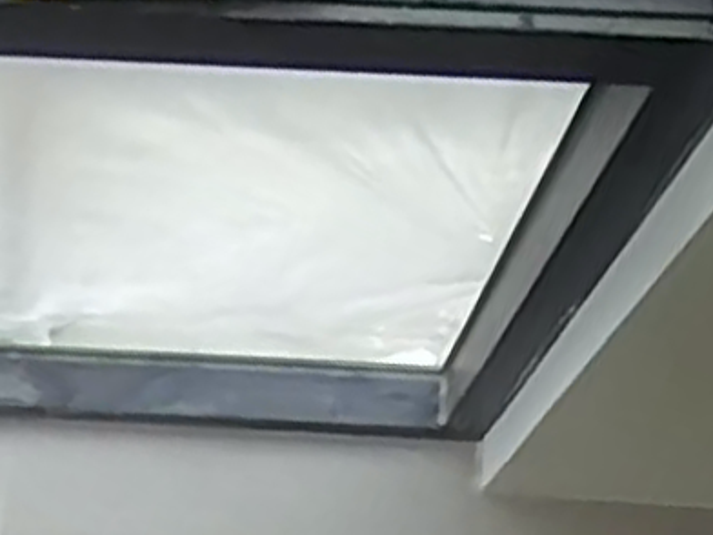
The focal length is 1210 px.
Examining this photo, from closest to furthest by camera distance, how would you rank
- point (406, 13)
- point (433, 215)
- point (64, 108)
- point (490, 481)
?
point (406, 13) < point (64, 108) < point (433, 215) < point (490, 481)

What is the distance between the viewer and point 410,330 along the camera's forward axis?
1.694 m

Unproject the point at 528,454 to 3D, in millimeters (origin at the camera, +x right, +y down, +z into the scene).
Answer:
(194, 212, 1391)

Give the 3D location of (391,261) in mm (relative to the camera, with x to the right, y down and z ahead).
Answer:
(35, -6, 1242)

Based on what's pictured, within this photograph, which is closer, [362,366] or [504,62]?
[504,62]

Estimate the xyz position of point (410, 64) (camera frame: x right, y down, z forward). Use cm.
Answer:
(3.2, -12.3, 76.0)

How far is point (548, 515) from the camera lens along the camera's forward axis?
1.444 meters

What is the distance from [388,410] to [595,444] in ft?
0.781

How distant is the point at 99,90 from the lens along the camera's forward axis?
964 mm

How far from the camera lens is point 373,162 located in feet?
3.404

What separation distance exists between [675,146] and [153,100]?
0.394m

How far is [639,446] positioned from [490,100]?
56.4cm

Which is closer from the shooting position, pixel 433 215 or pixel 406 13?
pixel 406 13

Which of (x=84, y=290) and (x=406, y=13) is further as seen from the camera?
(x=84, y=290)

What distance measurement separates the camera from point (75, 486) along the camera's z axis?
1370 mm

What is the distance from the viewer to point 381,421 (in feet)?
4.692

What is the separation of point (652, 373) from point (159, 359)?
55.7 cm

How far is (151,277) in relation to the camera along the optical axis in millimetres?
1275

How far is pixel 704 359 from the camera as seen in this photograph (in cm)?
119.8

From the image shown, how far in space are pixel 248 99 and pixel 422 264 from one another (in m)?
0.369

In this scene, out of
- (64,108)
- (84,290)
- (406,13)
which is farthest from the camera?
(84,290)

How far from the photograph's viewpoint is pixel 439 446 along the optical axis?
1.448 meters

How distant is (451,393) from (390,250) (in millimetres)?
264
